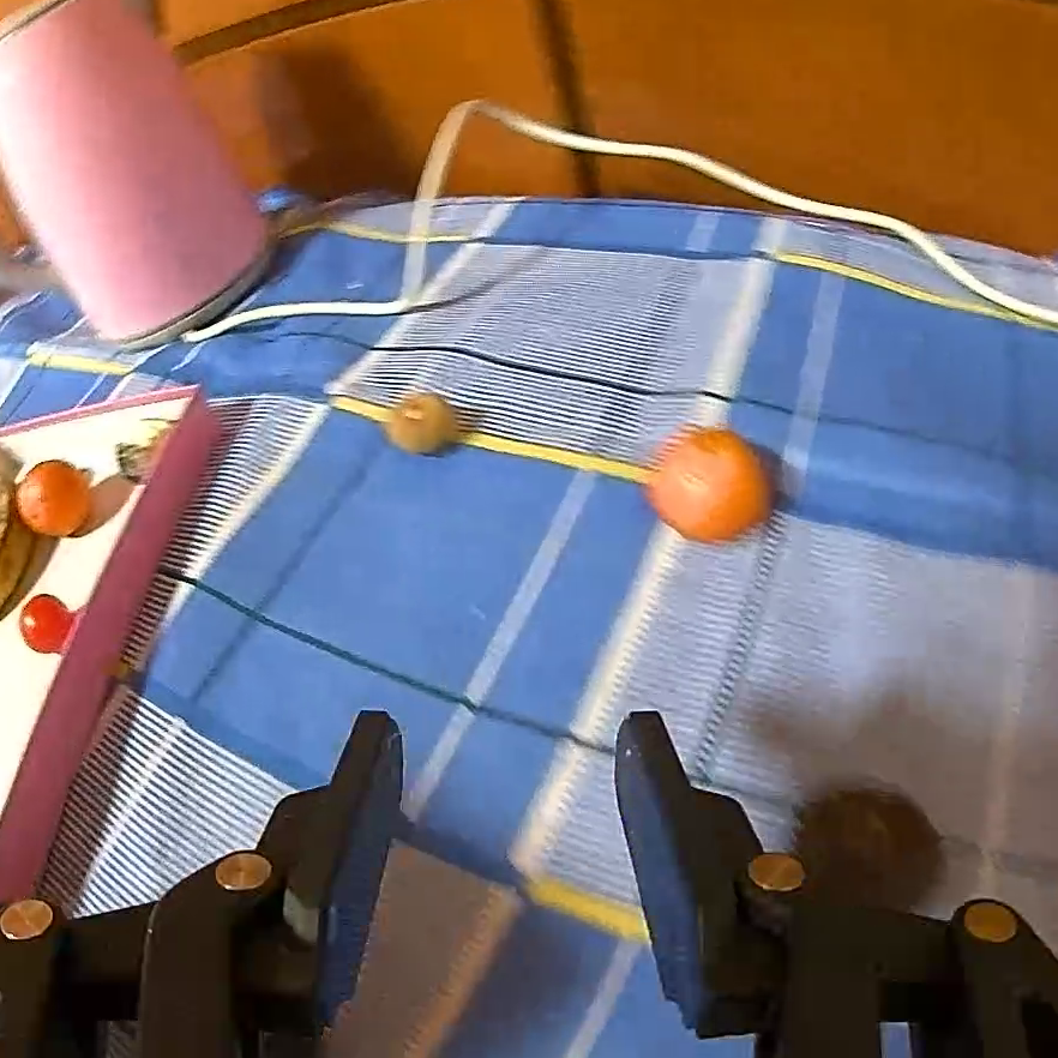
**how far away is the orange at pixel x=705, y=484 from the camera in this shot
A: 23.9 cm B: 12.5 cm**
A: 23.9 cm

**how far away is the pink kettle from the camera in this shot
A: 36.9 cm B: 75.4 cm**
A: 36.9 cm

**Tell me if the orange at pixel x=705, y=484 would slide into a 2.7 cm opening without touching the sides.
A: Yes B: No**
B: No

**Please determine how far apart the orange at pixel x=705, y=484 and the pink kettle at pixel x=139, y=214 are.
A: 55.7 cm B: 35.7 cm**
B: 35.7 cm

